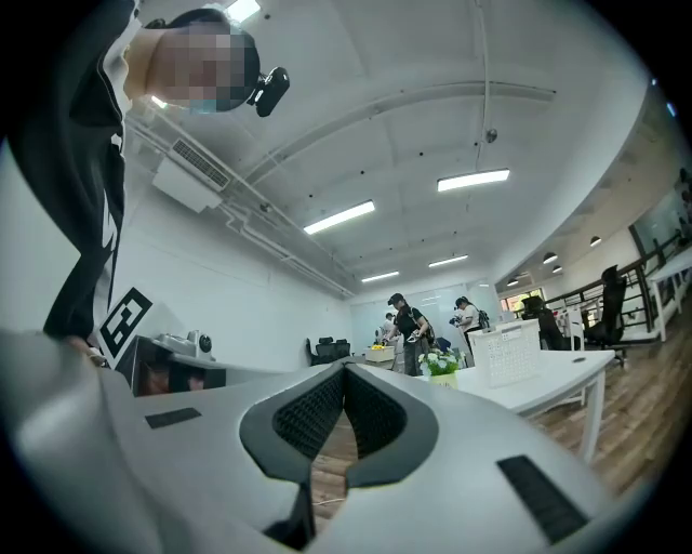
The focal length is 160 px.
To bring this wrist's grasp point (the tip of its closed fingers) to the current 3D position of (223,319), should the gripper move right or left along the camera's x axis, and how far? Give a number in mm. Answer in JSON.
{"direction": "left", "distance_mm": 1942}

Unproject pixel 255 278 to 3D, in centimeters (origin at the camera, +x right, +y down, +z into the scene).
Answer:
(-178.8, -4.0, 293.3)

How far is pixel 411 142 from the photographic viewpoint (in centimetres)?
201.9

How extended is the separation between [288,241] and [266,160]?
2.114 m

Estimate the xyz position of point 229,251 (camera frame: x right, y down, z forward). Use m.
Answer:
(-2.072, -0.516, 2.481)

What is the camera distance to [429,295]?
5.505 m

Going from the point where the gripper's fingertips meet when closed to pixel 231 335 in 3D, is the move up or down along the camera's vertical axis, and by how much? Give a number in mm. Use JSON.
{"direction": "down", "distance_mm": 840}

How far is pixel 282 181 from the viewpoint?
8.191 ft

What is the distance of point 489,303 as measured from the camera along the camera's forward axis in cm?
459.0

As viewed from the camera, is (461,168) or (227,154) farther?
(461,168)

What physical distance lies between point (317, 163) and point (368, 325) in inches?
212.36

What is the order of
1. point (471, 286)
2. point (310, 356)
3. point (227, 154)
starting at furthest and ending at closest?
point (471, 286)
point (310, 356)
point (227, 154)

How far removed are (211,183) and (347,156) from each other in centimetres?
203.7

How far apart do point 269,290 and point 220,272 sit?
1.111 metres

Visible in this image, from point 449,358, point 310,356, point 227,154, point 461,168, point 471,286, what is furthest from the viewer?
point 471,286

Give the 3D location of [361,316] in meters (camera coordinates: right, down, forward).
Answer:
(0.581, 1.413, 6.279)

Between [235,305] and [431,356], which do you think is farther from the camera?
[235,305]

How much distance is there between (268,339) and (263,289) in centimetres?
99.5

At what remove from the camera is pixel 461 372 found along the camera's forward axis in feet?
2.399

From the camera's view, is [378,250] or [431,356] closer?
[431,356]

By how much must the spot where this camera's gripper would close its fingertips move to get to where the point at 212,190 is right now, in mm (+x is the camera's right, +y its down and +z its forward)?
(-1777, -1245, 1513)

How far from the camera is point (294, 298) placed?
3865mm

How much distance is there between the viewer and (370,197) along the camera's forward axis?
3153 millimetres

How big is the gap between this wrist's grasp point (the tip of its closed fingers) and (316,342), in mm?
4506

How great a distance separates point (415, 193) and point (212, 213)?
3.960 meters

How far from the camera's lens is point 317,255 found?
4.894 metres

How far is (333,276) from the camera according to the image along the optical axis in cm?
562.6
